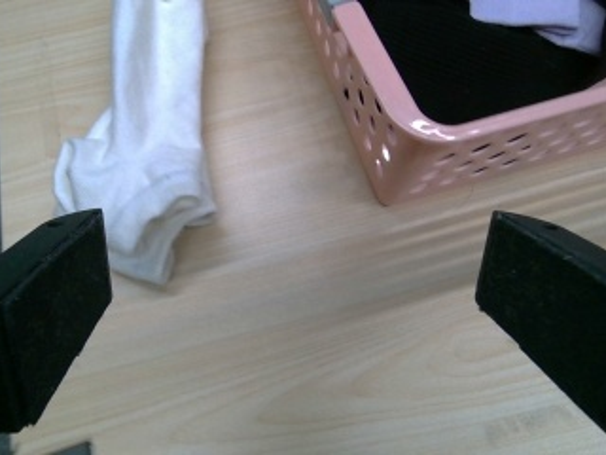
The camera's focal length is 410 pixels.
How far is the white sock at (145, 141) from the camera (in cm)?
19.9
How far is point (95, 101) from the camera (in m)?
0.24
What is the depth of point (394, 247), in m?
0.21
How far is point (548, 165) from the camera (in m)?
0.22
